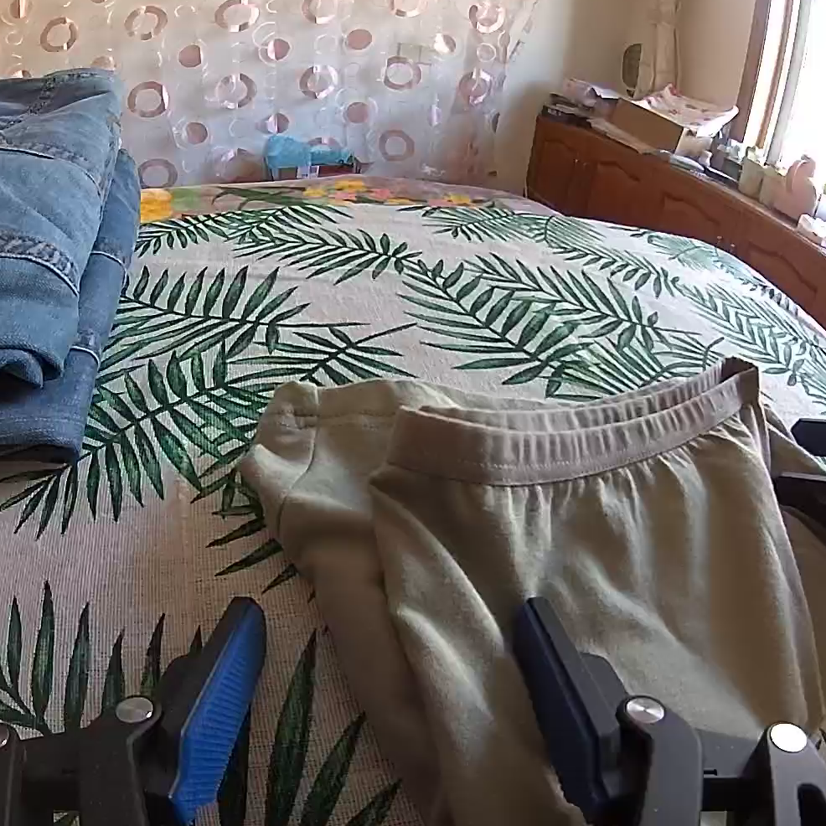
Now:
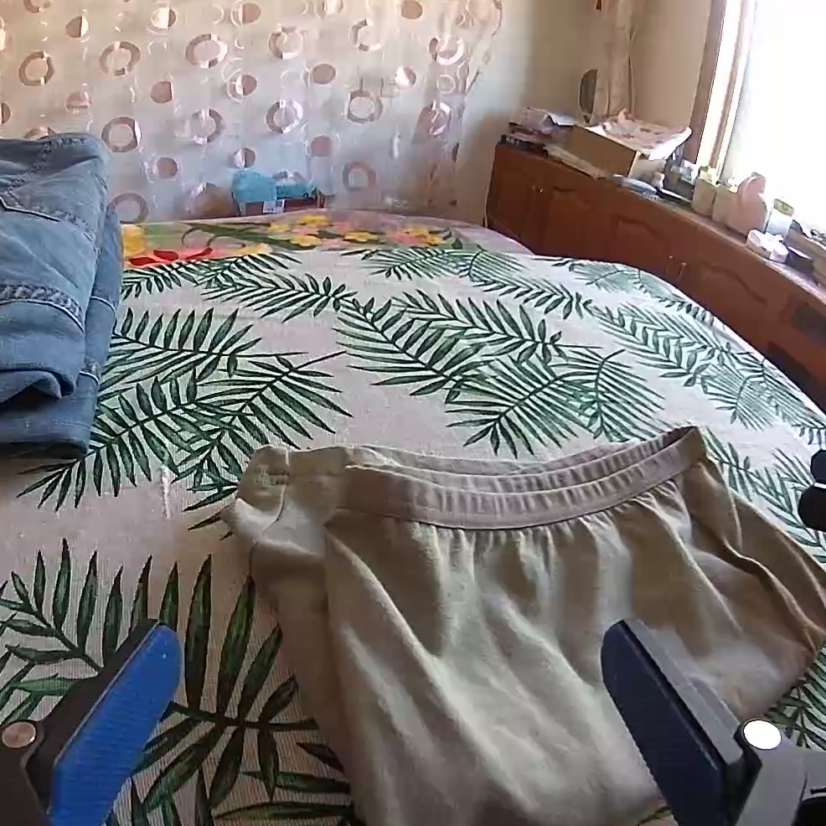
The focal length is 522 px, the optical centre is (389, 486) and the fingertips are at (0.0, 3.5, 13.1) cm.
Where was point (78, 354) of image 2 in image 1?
[69, 325]
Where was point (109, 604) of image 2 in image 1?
[106, 686]
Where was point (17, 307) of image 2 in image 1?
out of view
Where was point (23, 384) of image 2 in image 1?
out of view
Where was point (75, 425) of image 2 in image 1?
[63, 420]
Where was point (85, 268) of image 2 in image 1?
[85, 215]
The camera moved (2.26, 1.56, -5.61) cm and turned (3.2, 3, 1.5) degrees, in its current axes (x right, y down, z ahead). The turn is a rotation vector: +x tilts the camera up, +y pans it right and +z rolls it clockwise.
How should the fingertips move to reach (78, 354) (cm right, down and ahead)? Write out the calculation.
Same point in image 1: (69, 325)
Lens distortion: too large to triangulate
Estimated depth ~ 19.7 cm
Right of the camera ~ -13.9 cm
Down from the camera ~ -5.9 cm
Offset = (right, down, depth) - fingertips = (-13.9, -5.9, 19.7) - (0.0, 3.5, 13.1) = (-13.9, -9.4, 6.6) cm
Is that point where the fingertips would close? no
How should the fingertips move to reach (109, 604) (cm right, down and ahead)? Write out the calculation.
Same point in image 1: (106, 686)
Lens distortion: too large to triangulate
Estimated depth ~ 15.6 cm
Right of the camera ~ -9.6 cm
Down from the camera ~ 4.0 cm
Offset = (right, down, depth) - fingertips = (-9.6, 4.0, 15.6) - (0.0, 3.5, 13.1) = (-9.6, 0.5, 2.5) cm
Is that point where the fingertips would close? no
